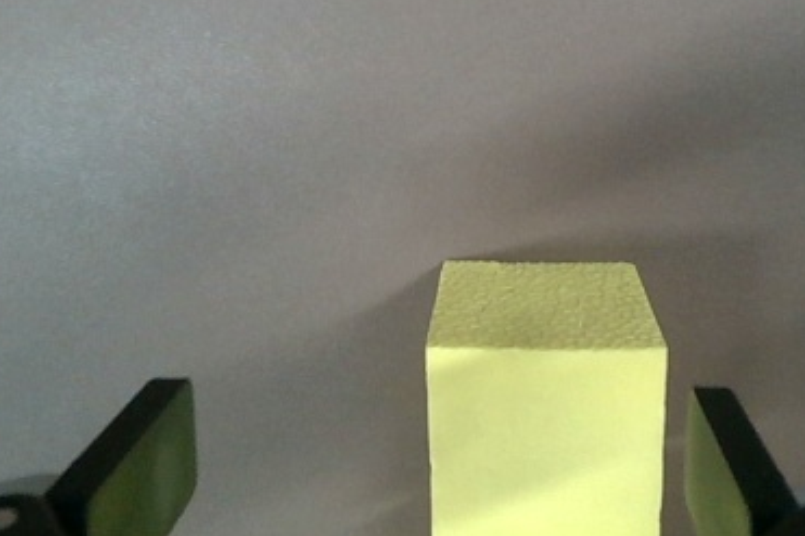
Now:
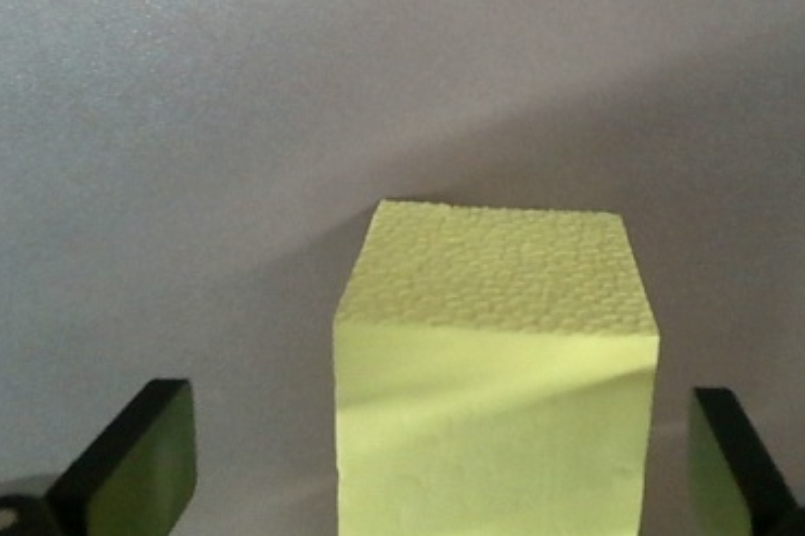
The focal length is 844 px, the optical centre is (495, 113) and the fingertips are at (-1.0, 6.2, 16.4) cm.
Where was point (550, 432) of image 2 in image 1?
[588, 428]
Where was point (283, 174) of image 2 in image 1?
[363, 243]
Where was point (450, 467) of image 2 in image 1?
[515, 459]
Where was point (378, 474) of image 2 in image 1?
[461, 467]
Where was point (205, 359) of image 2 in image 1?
[296, 400]
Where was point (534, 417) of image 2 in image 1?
[576, 417]
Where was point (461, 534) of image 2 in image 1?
[525, 514]
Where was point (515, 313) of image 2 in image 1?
[559, 337]
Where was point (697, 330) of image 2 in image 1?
[701, 356]
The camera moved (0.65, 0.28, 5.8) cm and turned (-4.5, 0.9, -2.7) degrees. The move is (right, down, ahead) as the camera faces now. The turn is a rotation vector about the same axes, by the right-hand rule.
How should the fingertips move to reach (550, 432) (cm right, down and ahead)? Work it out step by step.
In image 1: (588, 428)
Lens distortion: small
Without the rotation = (588, 428) rotated by (4.5, -0.9, 2.7) degrees = (559, 358)
Parallax in y = 358 − 432 = -74 px
Pixels from centre = 358 − 113 = 245 px
Depth = (focal length × move down − pixels from centre × move ahead) ÷ parallax = (844 × 0.28 − 245 × 5.8) ÷ (-74) = (236.32 − 1421) ÷ (-74) = -1184.68 ÷ (-74) = 16.0 cm
Right of the camera = (x − centre x) × depth ÷ focal length = (550 − 495) × 16.0 ÷ 844 = 1.0 cm
Down from the camera = (y − centre y) × depth ÷ focal length = (432 − 113) × 16.0 ÷ 844 = 6.0 cm
From the fingertips = (right, down, depth) − fingertips = (1.0, 6.0, 16.0) − (-1.0, 6.2, 16.4) = (2.0, -0.2, -0.4) cm
Would the fingertips close on that exact spot? maybe
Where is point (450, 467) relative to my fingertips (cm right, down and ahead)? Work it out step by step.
In image 1: (515, 459)
Lens distortion: small
Without the rotation = (515, 459) rotated by (4.5, -0.9, 2.7) degrees = (487, 384)
Parallax in y = 384 − 467 = -83 px
Pixels from centre = 384 − 113 = 271 px
Depth = (focal length × move down − pixels from centre × move ahead) ÷ parallax = (844 × 0.28 − 271 × 5.8) ÷ (-83) = (236.32 − 1571.8) ÷ (-83) = -1335.48 ÷ (-83) = 16.1 cm
Right of the camera = (x − centre x) × depth ÷ focal length = (450 − 495) × 16.1 ÷ 844 = -0.9 cm
Down from the camera = (y − centre y) × depth ÷ focal length = (467 − 113) × 16.1 ÷ 844 = 6.8 cm
From the fingertips = (right, down, depth) − fingertips = (-0.9, 6.8, 16.1) − (-1.0, 6.2, 16.4) = (0.1, 0.6, -0.3) cm
Would the fingertips close on that exact spot? yes
